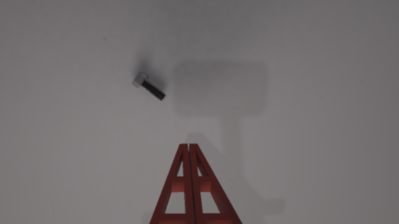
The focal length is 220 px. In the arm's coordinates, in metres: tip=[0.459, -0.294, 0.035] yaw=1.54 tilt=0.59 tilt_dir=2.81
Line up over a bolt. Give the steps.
Bolt: at (147, 86)
Where the gripper would land: (176, 137)
Gap right in the picture ~ -0.021 m
Gap up in the picture ~ 0.037 m
Picture right, in the arm's axes = (cos(yaw), sin(yaw)) = (cos(1.54), sin(1.54)) = (0.031, 1.000)
Picture up, in the arm's axes = (-sin(yaw), cos(yaw)) = (-1.000, 0.031)
Move = gap right * picture right + gap up * picture up = -0.021 * (0.031, 1.000) + 0.037 * (-1.000, 0.031) = (-0.038, -0.020) m
New position = tip + move = (0.459, -0.294) + (-0.038, -0.020) = (0.421, -0.314) m
Length of the move = sqrt((-0.038)**2 + (-0.020)**2) = 0.043 m
Lined up to begin with (within 0.02 m)? 0.043 >= 0.02, so no
